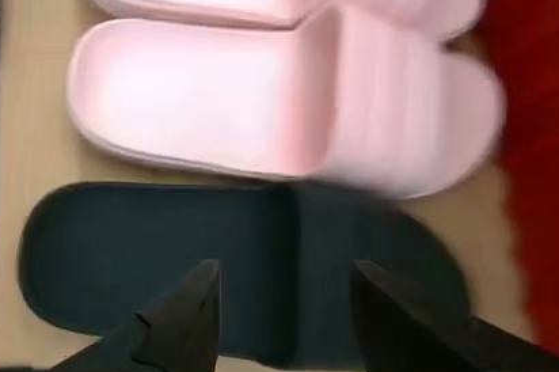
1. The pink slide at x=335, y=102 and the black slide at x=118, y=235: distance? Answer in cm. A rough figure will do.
12 centimetres
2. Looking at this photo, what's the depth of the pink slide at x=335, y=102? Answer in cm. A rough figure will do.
21 centimetres
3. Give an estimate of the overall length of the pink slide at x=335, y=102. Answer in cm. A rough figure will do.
24 centimetres
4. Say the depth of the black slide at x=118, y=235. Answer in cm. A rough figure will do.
22 centimetres
